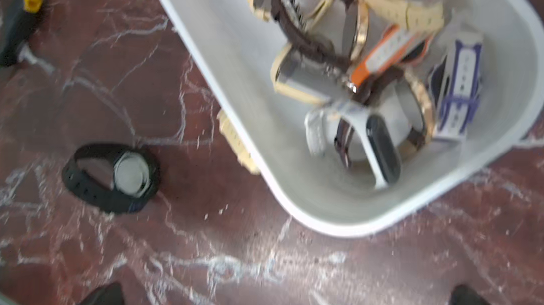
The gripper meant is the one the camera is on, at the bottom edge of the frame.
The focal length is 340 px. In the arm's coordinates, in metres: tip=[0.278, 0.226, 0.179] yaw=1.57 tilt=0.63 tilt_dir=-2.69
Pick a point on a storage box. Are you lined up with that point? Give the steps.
Storage box: at (209, 33)
Spot straight below the gripper: (336, 222)
Error right in the image ≈ -0.096 m
Error up in the image ≈ 0.117 m
Image right, in the arm's axes = (cos(yaw), sin(yaw)) = (cos(1.57), sin(1.57)) = (0.001, 1.000)
Image up, in the arm's axes = (-sin(yaw), cos(yaw)) = (-1.000, 0.001)
Move = error right * image right + error up * image up = -0.096 * (0.001, 1.000) + 0.117 * (-1.000, 0.001) = (-0.117, -0.096) m
New position = tip + move = (0.278, 0.226) + (-0.117, -0.096) = (0.161, 0.130) m
Distance to move = sqrt((-0.117)^2 + (-0.096)^2) = 0.151 m
Lined up (within 0.02 m)? 0.151 >= 0.02, so no
